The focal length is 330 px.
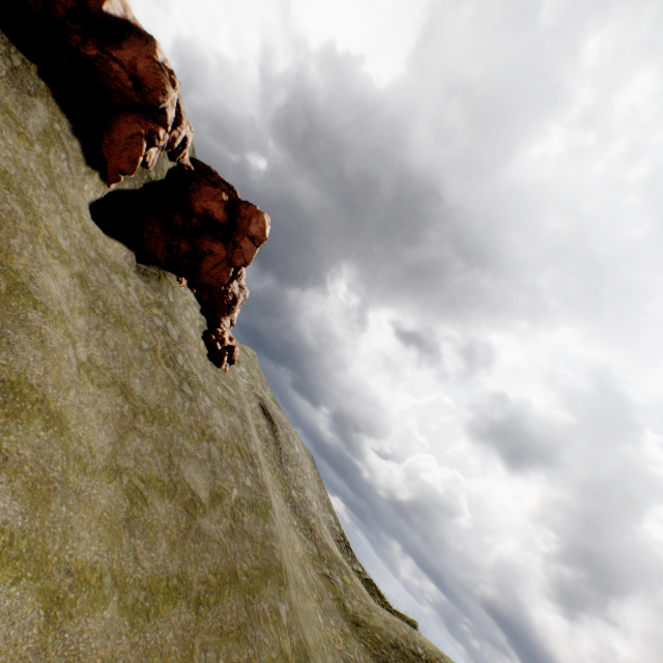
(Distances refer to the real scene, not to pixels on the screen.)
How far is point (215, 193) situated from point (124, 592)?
23.1 meters

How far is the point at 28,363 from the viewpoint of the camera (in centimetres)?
805

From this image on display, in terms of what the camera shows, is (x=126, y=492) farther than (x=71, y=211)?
No

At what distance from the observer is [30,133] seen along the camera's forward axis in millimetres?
12172

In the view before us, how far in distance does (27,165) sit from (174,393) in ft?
33.6

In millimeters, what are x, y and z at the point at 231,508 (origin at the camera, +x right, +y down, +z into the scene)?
(-4794, 8471, 15898)

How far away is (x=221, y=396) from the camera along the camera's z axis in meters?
21.0

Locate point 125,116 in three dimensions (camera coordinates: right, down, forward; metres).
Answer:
(-9.93, -10.38, 16.00)

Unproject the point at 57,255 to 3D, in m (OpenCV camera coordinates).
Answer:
(-9.39, -2.61, 11.36)

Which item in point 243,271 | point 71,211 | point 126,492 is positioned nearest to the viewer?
point 126,492

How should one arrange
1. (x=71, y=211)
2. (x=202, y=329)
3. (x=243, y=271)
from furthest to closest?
(x=243, y=271), (x=202, y=329), (x=71, y=211)

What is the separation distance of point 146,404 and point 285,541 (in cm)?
1395

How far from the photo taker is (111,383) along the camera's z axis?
39.4 feet

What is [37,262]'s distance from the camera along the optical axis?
31.8 feet

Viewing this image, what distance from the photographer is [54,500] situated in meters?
7.61

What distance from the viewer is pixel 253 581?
14516mm

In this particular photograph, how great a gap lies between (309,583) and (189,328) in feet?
69.6

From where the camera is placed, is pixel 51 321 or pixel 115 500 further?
pixel 115 500

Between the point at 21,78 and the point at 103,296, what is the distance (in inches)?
323

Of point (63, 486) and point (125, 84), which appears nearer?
point (63, 486)

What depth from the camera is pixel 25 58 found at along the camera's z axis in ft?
40.5

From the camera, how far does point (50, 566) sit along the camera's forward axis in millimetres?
6938

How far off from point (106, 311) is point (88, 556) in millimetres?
8815
